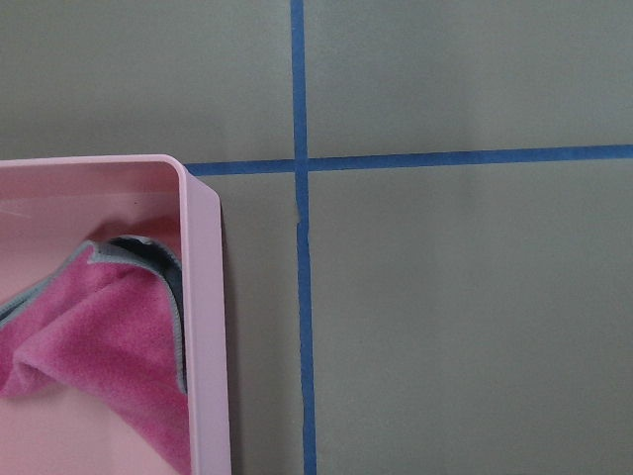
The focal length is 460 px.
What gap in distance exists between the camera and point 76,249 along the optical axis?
1.191 ft

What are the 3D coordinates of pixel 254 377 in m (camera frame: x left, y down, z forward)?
(0.051, 0.114, 0.368)

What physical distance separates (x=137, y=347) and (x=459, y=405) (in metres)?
0.253

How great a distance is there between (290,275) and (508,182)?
0.606ft

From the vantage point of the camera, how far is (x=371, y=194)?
1.180ft

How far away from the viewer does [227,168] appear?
14.44 inches

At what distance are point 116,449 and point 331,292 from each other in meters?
0.219

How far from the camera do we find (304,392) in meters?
0.365

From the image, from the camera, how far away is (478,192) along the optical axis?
0.355 meters

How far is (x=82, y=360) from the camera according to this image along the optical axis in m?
0.324

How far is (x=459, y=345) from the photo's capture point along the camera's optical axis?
35.7 centimetres

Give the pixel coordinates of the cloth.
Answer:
[100,346]

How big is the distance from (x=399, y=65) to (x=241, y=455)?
1.097 feet

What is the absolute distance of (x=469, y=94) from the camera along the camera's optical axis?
1.162ft

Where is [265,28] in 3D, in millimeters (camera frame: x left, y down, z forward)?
(41, -165, 363)
